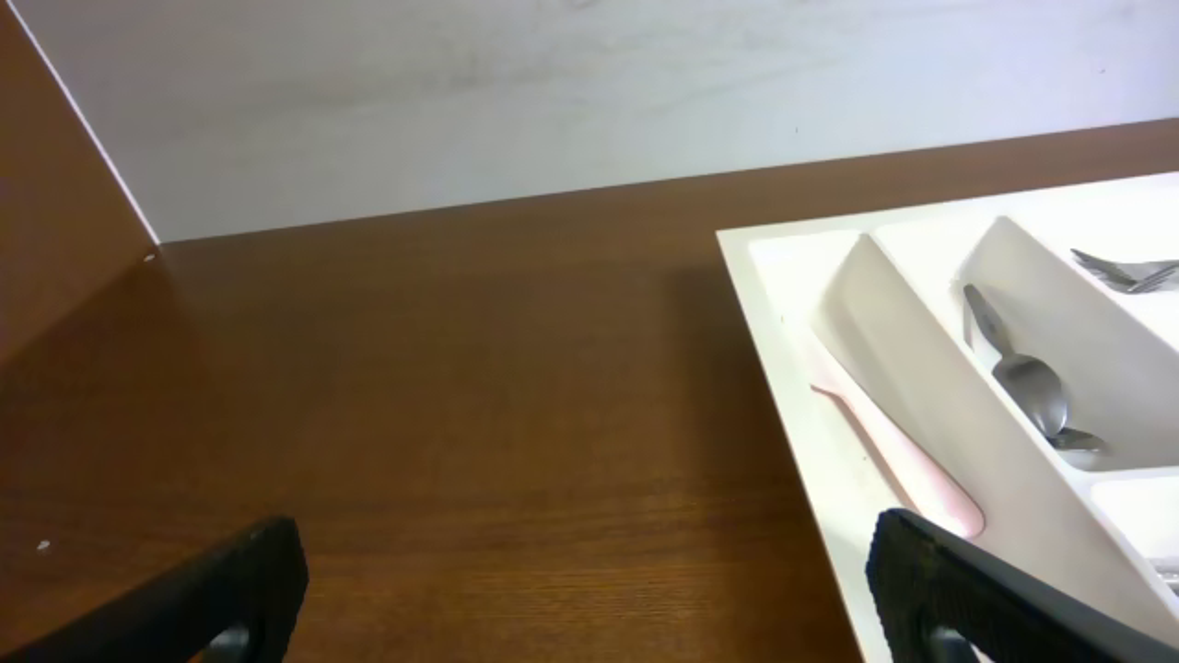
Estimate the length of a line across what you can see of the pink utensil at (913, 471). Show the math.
Actual span ≈ 12.7 cm
Edge pixels: (807, 361), (974, 535)
Span in the image = √((974 − 807)² + (535 − 361)²) = 241 px
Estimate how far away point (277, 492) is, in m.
0.33
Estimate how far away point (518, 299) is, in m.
0.46
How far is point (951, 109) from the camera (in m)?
0.56
